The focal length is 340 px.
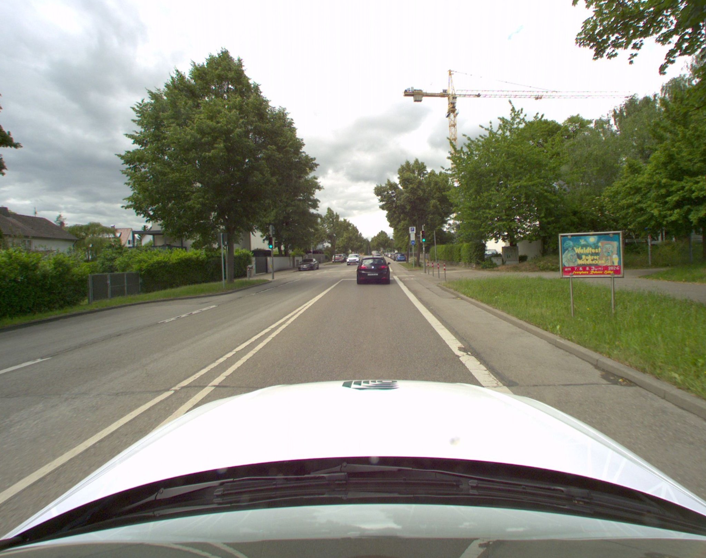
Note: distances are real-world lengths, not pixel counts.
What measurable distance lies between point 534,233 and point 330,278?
13631mm

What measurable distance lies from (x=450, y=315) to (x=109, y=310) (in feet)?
38.4

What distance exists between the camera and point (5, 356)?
652 cm

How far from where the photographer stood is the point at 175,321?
30.2ft

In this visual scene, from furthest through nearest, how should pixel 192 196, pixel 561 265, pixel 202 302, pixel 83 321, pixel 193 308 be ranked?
pixel 192 196 → pixel 202 302 → pixel 193 308 → pixel 83 321 → pixel 561 265

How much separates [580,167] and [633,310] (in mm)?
22396

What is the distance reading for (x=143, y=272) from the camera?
74.2 ft

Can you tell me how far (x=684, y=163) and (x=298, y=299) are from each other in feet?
55.6

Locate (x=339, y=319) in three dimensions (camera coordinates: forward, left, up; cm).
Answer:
(811, 31, -93)

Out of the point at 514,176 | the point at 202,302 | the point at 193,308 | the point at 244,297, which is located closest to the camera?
the point at 193,308

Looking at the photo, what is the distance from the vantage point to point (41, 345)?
709cm

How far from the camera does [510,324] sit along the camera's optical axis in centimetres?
693

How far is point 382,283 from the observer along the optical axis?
59.8 ft

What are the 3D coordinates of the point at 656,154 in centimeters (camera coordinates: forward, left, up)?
(1418, -1365, 552)

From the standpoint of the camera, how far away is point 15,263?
15442mm

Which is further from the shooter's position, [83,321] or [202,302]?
[202,302]

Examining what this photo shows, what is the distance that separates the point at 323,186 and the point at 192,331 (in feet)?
130

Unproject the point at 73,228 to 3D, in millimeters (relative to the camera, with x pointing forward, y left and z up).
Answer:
(45502, 36946, 6777)

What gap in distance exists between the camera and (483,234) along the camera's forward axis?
74.2ft

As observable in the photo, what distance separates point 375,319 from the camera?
797 cm

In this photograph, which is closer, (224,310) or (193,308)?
(224,310)

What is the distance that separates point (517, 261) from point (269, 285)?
17606 mm

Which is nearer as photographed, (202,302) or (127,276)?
(202,302)
